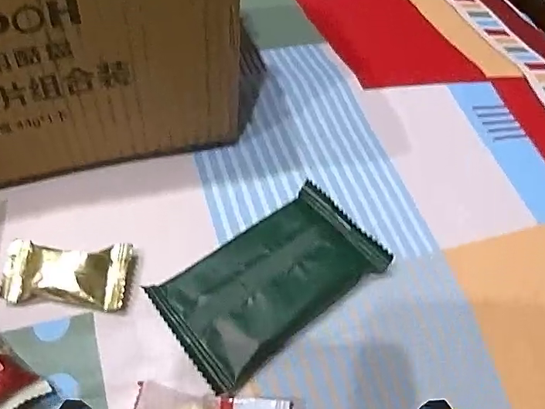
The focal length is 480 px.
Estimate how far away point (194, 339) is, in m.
0.18
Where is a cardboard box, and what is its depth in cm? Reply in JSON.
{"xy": [30, 13], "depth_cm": 14.4}
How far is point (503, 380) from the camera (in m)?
0.18
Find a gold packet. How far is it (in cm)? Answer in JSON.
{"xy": [35, 271], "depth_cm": 19.0}
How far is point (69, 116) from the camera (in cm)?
19.2
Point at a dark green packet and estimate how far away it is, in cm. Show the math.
Pixel: (236, 306)
Edge pixels: (182, 344), (354, 224)
Size in the image = sqrt((354 - 182)^2 + (344 - 224)^2) = 210 px
True size ≈ 8.9 cm
Depth = focal length * true size / size in the image = 480 * 8.9 / 210 = 20.3 cm
